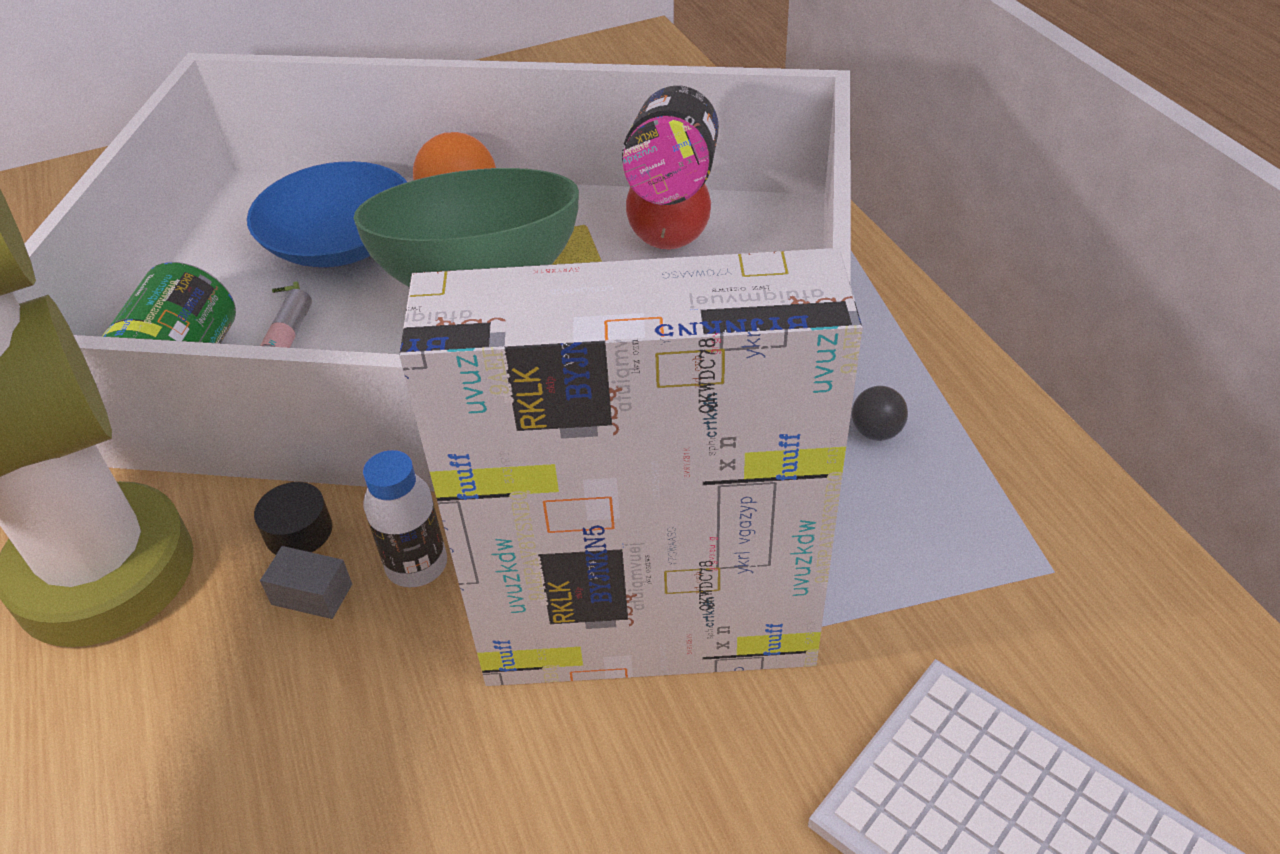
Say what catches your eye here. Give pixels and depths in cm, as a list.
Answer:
- block (306,582): 70.4 cm
- jar (671,145): 78.5 cm

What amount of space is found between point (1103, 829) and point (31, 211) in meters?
1.043

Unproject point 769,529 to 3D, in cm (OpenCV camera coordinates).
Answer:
(6.8, 5.4, 57.9)

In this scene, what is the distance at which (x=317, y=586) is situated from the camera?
70.1 centimetres

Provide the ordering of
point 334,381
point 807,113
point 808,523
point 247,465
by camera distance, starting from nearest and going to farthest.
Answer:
point 808,523 < point 334,381 < point 247,465 < point 807,113

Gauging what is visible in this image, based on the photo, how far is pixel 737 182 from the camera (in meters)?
1.025

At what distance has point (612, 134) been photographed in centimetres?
100.6

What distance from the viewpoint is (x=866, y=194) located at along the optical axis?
1346mm

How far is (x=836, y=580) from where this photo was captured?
72.1 centimetres

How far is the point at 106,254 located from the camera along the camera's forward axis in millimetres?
894

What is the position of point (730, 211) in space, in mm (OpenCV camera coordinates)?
(83, -196, 1009)

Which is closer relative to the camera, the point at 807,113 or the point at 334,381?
the point at 334,381

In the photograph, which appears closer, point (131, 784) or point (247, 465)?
point (131, 784)

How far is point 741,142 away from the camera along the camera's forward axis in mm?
995

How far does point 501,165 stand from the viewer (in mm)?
1045

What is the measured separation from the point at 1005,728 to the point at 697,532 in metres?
0.215

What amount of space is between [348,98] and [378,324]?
0.798 feet

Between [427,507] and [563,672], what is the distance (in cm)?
13.4
